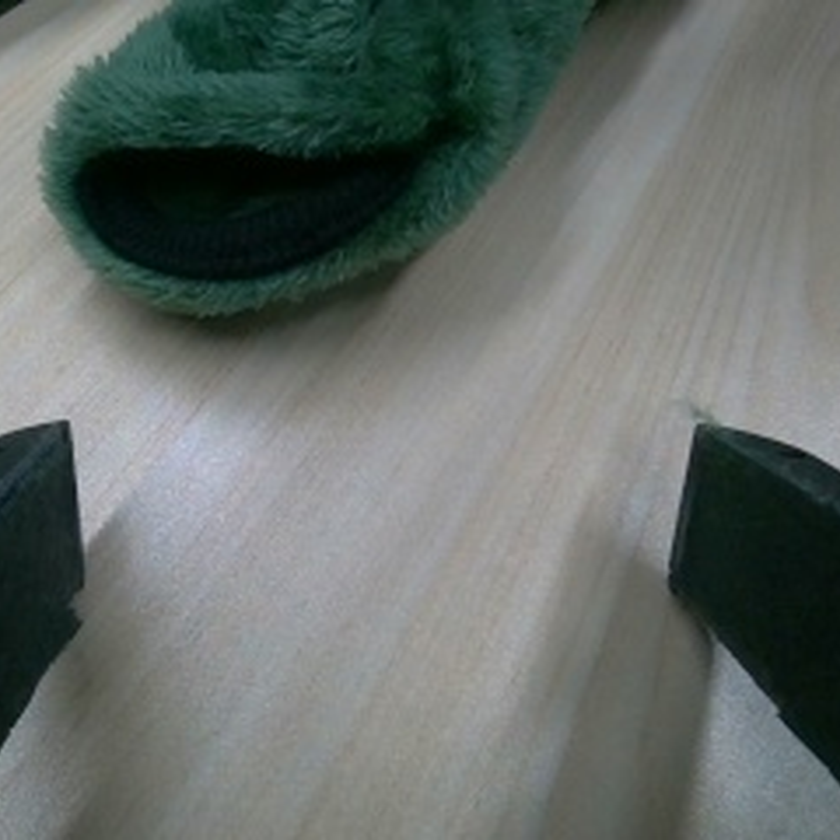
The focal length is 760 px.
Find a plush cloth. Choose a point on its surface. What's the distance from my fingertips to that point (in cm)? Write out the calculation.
Where the fingertips would meet: at (376, 470), depth ≈ 11.4 cm
Plush cloth: at (288, 131), depth ≈ 10.3 cm
Ahead = object depth − fingertip depth = 10.3 − 11.4 = -1.1 cm
Right of the fingertips ≈ -1.3 cm
Down from the fingertips ≈ -4.7 cm
Total distance = √(ahead² + right² + down²) = √((-1.1)² + (-1.3)² + (-4.7)²) = 5.0 cm
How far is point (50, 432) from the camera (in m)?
0.084
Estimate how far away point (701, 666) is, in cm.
9.8
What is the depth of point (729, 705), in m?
0.096
